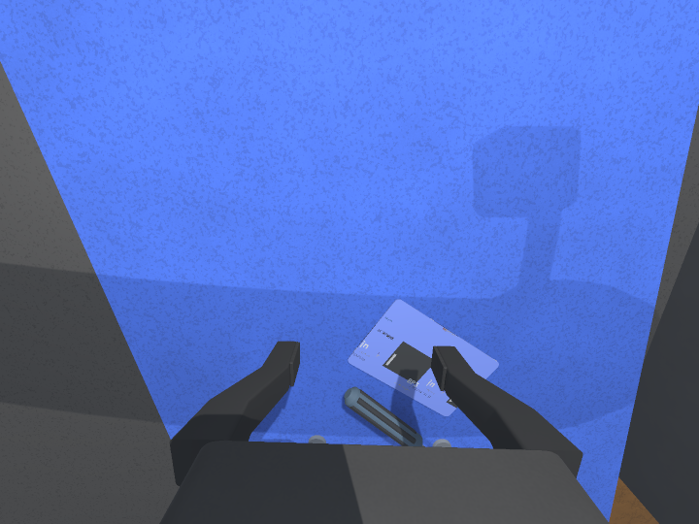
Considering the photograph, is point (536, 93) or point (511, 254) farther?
point (511, 254)

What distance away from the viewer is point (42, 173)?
0.156 metres

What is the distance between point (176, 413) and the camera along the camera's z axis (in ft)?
0.681

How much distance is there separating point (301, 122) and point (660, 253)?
0.218 metres

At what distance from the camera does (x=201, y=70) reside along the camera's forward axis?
5.60 inches

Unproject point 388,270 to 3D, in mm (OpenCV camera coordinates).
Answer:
(23, 5, 179)

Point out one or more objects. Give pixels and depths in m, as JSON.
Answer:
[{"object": "screwdriver", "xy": [382, 418], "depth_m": 0.199}, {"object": "card", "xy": [410, 355], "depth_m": 0.198}]

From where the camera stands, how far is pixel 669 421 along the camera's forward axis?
0.528 metres

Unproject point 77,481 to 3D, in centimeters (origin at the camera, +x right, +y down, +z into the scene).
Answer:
(-19.9, 16.1, 22.6)

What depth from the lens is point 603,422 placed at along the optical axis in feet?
0.737

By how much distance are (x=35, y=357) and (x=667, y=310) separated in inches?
32.05

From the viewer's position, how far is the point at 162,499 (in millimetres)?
235

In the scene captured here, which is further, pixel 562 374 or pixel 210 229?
pixel 562 374

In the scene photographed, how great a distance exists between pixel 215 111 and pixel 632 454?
873 millimetres

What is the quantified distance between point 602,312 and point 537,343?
0.140 feet

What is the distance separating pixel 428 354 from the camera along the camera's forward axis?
7.80 inches

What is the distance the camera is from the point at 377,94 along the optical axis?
5.84 inches

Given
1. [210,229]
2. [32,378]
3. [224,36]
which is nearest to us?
[224,36]
